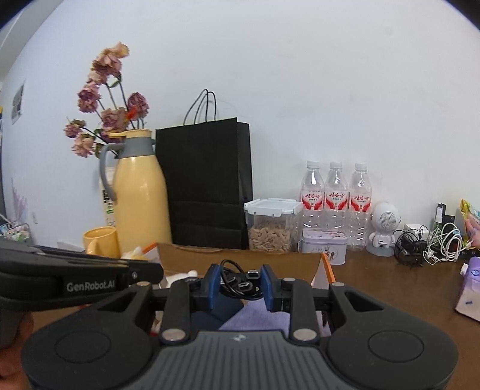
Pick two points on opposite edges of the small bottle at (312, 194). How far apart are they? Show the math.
Physical span: about 6.1 cm
Opposite edges: (300, 193), (324, 195)
Apparent span = sqrt((324 - 300)^2 + (195 - 193)^2) = 24 px
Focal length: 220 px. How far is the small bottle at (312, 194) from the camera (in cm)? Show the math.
Distance = focal length * physical span / apparent span = 220 * 6.1 / 24 = 55.9 cm
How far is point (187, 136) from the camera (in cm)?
53.6
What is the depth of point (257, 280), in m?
0.139
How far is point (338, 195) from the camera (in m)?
0.514
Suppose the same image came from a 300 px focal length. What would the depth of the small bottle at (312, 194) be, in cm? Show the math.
Distance = focal length * physical span / apparent span = 300 * 6.1 / 24 = 76.2 cm
